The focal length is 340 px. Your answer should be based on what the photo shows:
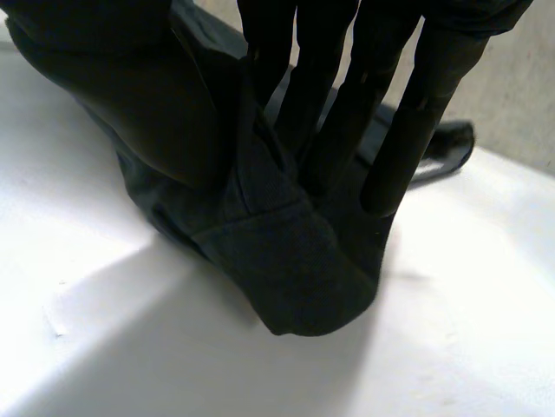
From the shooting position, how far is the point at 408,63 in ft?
1.90

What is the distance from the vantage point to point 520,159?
1.816 feet

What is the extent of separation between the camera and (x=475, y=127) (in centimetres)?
56.7

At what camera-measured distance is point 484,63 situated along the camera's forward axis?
1.751 ft

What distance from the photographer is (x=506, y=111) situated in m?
0.54

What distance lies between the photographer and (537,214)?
0.32 metres

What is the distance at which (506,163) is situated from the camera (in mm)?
514

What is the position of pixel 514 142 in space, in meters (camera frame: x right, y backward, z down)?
(0.391, -0.550, -0.102)

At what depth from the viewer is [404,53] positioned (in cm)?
57.8

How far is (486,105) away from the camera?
551mm
